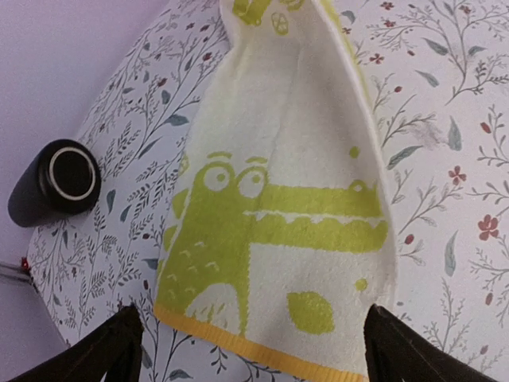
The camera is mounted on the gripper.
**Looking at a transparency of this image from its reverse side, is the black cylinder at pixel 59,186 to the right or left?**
Right

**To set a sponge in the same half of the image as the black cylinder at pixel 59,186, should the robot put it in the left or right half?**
Left

